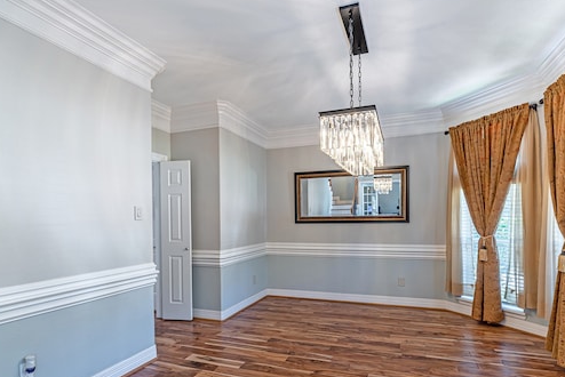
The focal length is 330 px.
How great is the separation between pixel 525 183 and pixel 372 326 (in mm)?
2243

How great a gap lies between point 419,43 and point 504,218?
2277mm

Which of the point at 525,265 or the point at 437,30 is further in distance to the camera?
the point at 525,265

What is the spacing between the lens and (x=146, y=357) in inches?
112

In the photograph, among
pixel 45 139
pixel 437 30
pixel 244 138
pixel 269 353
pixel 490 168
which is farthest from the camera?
pixel 244 138

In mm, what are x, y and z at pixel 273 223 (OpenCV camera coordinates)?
(-143, 568, 5287)

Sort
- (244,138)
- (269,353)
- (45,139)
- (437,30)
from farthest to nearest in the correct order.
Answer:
1. (244,138)
2. (269,353)
3. (437,30)
4. (45,139)

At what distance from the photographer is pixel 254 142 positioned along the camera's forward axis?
5.02m

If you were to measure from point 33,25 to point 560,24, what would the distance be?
12.1ft

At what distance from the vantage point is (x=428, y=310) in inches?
173

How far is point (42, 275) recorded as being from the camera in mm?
2060

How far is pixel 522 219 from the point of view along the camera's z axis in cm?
352

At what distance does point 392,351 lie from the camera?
307 centimetres

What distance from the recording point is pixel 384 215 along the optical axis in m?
4.74

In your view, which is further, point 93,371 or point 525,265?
point 525,265

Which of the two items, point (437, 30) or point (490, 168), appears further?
point (490, 168)

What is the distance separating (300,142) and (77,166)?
340 centimetres

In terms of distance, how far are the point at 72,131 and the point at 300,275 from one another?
12.3 ft

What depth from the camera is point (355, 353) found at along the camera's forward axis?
9.92 ft

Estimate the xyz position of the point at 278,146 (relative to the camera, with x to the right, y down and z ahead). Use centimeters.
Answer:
(-7, -67, 532)

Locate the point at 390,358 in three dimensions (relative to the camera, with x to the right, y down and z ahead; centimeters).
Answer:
(97, 153, 292)

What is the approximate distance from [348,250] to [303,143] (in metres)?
1.78

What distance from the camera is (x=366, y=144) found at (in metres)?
2.24
